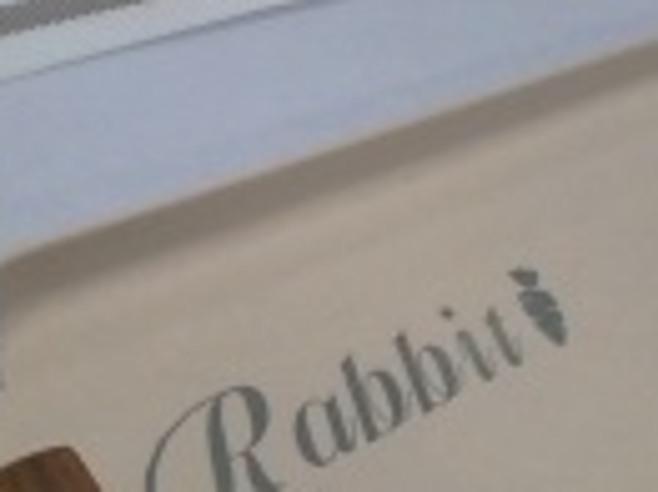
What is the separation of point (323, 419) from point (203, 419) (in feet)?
0.070

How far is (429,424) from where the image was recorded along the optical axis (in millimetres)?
197

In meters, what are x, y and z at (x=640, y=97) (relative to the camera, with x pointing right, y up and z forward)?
(0.081, 0.039, 0.291)

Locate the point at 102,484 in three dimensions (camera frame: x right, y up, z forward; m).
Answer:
(-0.036, -0.037, 0.171)

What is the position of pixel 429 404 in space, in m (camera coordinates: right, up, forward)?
(0.018, -0.028, 0.200)

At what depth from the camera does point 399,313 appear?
21.3 centimetres

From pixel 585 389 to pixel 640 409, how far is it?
1.1 cm

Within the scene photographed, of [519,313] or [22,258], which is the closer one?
[22,258]

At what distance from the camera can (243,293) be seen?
0.675ft

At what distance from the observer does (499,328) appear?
0.218 meters

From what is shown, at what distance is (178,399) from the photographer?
185 mm

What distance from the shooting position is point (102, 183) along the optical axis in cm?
22.2

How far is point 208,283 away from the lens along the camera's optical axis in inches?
8.08

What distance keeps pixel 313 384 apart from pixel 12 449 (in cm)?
5.4

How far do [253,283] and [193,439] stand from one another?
1.51 inches

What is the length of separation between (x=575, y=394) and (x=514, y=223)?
0.148 feet

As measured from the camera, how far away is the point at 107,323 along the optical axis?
7.58 inches

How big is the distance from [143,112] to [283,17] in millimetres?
60

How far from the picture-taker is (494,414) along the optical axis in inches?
7.99
